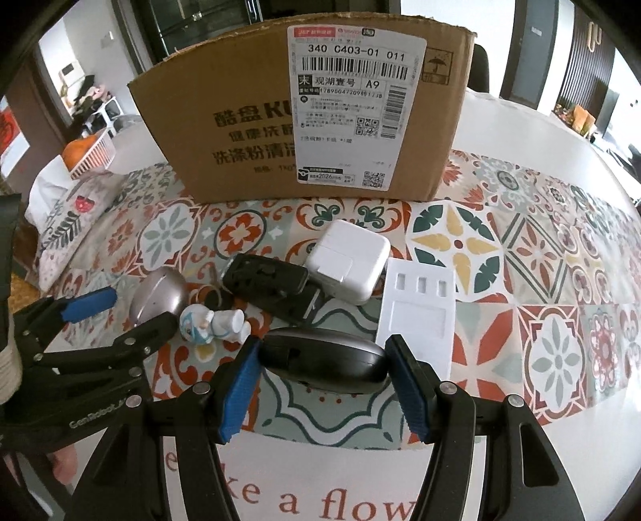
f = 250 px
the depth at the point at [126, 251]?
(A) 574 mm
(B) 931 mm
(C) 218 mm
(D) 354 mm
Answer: C
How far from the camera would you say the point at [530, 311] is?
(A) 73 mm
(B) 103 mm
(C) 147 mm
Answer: C
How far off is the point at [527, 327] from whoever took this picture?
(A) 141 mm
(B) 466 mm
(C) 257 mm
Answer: A
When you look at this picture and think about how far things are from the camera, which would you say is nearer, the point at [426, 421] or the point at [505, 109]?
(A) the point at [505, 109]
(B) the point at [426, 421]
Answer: B
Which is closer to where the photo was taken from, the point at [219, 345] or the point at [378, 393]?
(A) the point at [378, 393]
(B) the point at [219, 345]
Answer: A
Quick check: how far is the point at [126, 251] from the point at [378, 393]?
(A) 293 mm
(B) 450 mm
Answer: A
